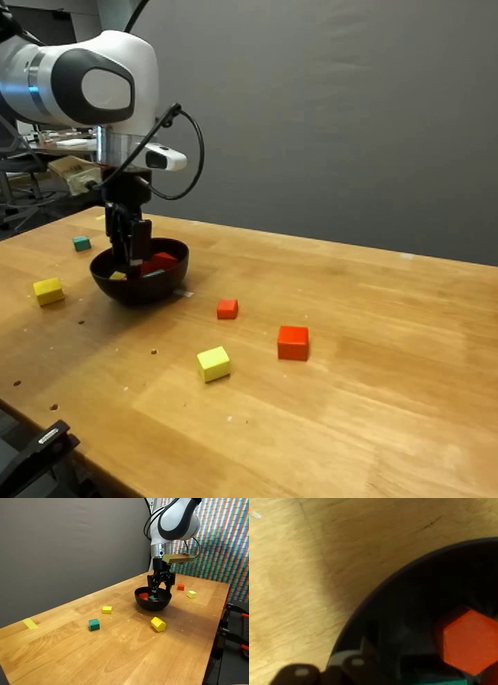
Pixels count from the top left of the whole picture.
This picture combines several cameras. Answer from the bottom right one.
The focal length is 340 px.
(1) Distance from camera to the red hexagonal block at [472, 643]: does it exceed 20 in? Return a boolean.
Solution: False
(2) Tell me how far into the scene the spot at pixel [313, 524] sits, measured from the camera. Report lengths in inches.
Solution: 9
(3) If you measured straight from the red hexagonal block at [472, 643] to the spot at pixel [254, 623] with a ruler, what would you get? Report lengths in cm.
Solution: 14
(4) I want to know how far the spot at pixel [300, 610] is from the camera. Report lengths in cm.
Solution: 22
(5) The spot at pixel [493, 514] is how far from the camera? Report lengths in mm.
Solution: 215
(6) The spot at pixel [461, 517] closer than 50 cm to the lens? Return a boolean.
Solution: True
